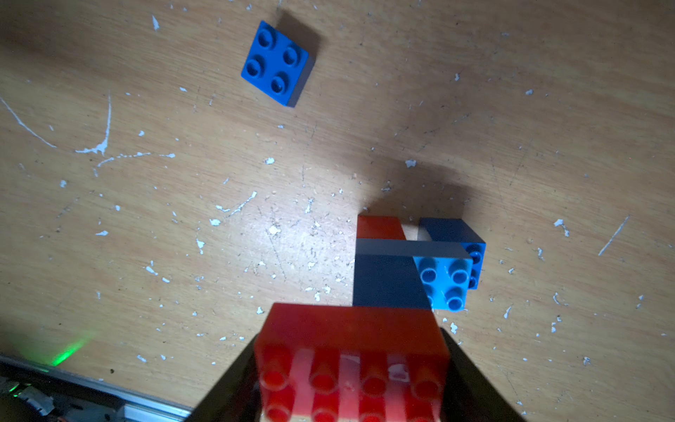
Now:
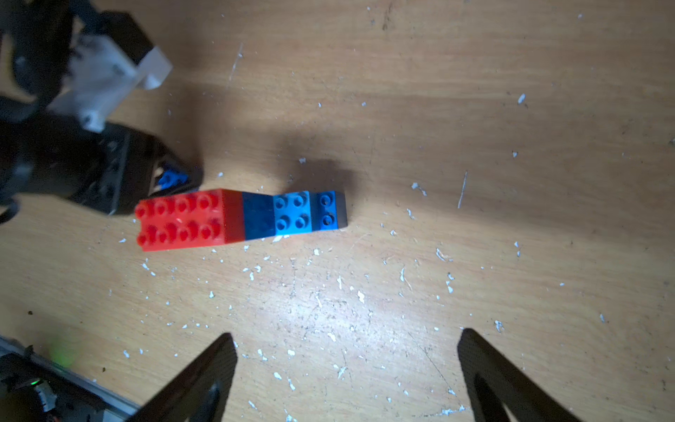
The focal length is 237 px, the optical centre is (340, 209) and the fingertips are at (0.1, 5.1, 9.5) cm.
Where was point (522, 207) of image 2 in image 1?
[669, 263]
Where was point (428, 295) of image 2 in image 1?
[528, 333]
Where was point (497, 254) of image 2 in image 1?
[617, 304]
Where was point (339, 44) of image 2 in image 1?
out of view
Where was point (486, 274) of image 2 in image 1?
[596, 320]
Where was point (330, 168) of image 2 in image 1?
[451, 182]
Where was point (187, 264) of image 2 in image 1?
[221, 275]
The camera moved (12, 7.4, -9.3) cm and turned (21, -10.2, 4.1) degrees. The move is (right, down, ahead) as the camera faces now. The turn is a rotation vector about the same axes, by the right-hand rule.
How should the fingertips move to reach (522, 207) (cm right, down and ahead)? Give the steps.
Match in image 1: (669, 263)
Lens distortion: small
Corrected for the turn = (669, 263) rotated by (-21, 10.2, -4.1) degrees = (942, 372)
Shift in x = 942 - 522 = 420 px
Pixels from centre = 942 - 340 = 602 px
Depth = (focal length * move right - pixels from centre * move ahead) / shift = (237 * 12 - 602 * (-9.3)) / 420 = (2844 - (-5598.6)) / 420 = 8442.6 / 420 = 20.1 cm
Right of the camera = (x - centre x) * depth / focal length = (522 - 340) * 20.1 / 237 = 15.4 cm
Down from the camera = (y - centre y) * depth / focal length = (207 - 209) * 20.1 / 237 = -0.2 cm
Offset = (right, down, depth) - fingertips = (15.4, -0.2, 20.1) - (0.1, 5.1, 9.5) = (15.3, -5.3, 10.6) cm
Between the fingers? no
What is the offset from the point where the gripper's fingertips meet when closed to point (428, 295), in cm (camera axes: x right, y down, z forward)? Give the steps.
Match in image 1: (528, 333)
Lens distortion: small
Corrected for the turn = (528, 333) rotated by (-21, 10.2, -4.1) degrees = (728, 507)
Shift in x = 728 - 428 = 300 px
Pixels from centre = 728 - 340 = 388 px
Depth = (focal length * move right - pixels from centre * move ahead) / shift = (237 * 12 - 388 * (-9.3)) / 300 = (2844 - (-3608.4)) / 300 = 6452.4 / 300 = 21.5 cm
Right of the camera ≈ 8.0 cm
Down from the camera ≈ 7.3 cm
Offset = (right, down, depth) - fingertips = (8.0, 7.3, 21.5) - (0.1, 5.1, 9.5) = (7.9, 2.2, 12.0) cm
Between the fingers? no
